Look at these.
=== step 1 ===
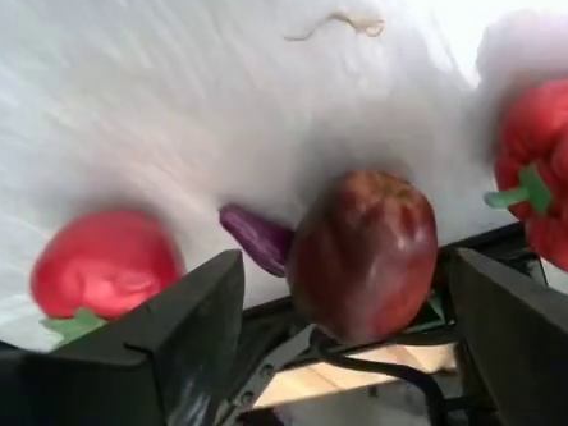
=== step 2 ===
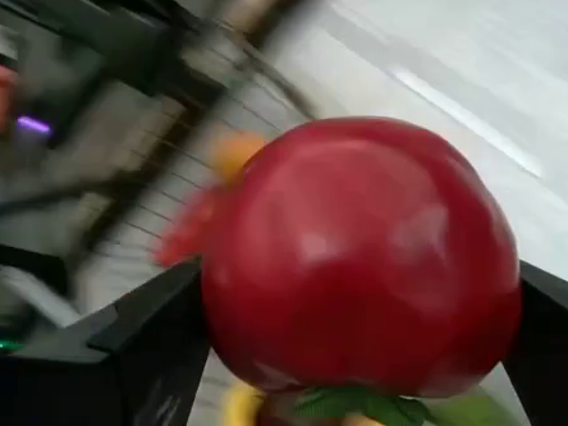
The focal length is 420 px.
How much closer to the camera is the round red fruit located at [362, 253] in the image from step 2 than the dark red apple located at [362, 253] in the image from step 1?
9.0 centimeters.
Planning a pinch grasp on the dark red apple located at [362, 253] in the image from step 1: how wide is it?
7.2 centimeters.
